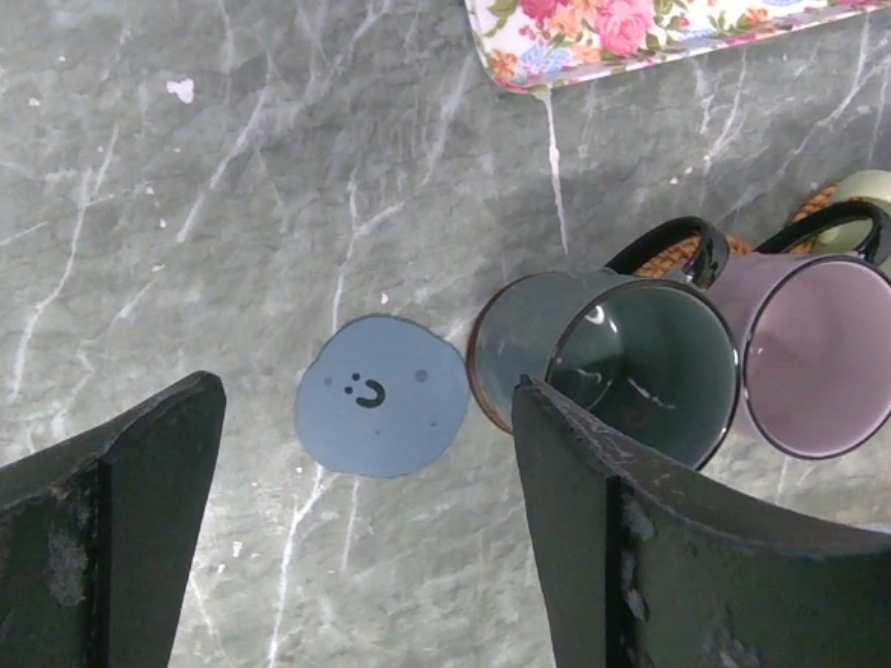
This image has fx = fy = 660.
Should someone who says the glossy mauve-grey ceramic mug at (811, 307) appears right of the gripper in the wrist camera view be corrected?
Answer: No
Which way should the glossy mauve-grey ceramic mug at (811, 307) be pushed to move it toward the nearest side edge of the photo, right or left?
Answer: Right
